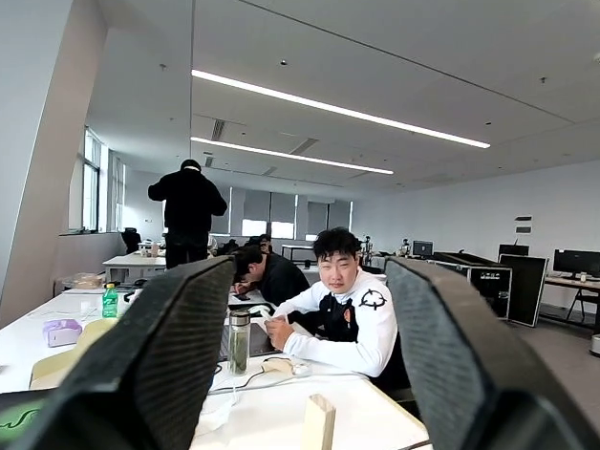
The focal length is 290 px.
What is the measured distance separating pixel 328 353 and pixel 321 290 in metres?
0.432

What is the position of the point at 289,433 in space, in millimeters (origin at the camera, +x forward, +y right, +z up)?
(590, -22, -444)

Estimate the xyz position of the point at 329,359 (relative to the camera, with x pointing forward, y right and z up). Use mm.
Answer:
(904, 94, -436)

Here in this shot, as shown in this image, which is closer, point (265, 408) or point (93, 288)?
point (265, 408)

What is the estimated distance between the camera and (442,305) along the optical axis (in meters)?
0.062

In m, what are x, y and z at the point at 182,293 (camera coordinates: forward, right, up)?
(0.067, -0.027, -0.016)

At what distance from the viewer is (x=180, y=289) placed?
68 millimetres

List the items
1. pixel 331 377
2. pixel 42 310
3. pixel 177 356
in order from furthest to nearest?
1. pixel 42 310
2. pixel 331 377
3. pixel 177 356

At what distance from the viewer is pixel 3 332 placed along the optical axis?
1.023 metres

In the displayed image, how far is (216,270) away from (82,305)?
5.578 ft

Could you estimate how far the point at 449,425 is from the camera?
0.057 m

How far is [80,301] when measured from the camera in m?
1.464

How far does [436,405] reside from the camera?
63mm

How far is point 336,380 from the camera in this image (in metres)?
0.821

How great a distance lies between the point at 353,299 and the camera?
1094mm

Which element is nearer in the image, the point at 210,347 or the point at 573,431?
the point at 573,431

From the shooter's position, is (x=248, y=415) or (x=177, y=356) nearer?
(x=177, y=356)

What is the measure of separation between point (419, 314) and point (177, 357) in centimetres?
5.8

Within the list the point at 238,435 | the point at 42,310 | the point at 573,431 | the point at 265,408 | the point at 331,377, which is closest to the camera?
the point at 573,431

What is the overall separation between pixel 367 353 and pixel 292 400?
288 mm

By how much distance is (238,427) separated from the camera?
601 millimetres

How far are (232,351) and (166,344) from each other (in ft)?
2.867
